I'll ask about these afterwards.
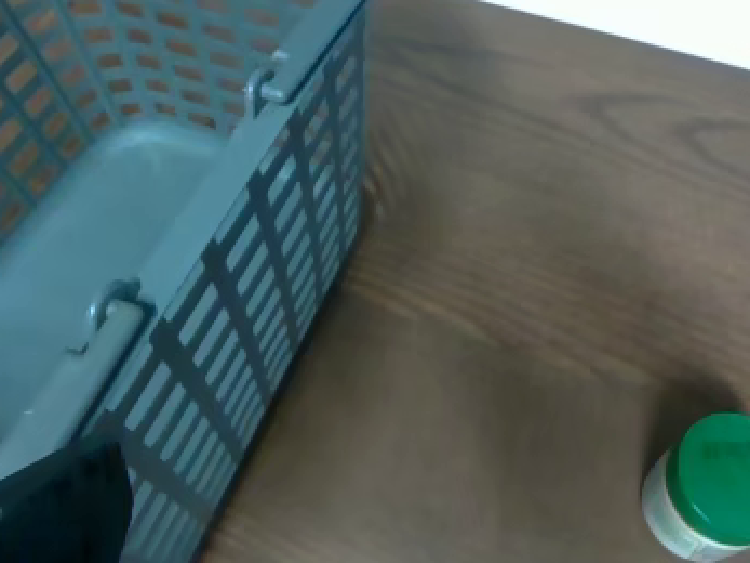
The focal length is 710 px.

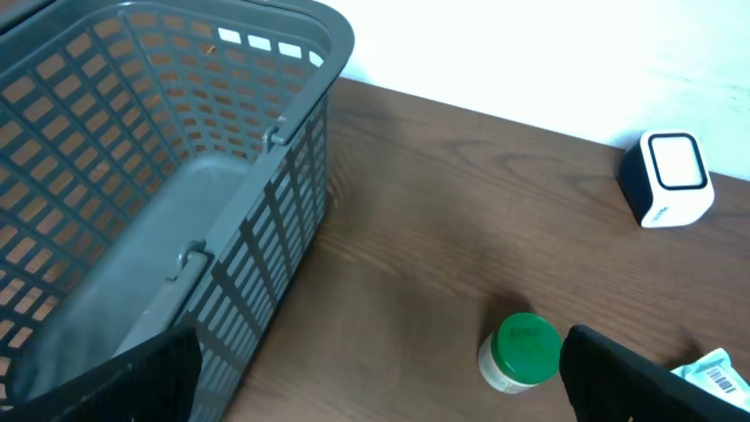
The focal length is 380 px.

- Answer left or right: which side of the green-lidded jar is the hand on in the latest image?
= left
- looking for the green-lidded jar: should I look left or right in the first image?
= right
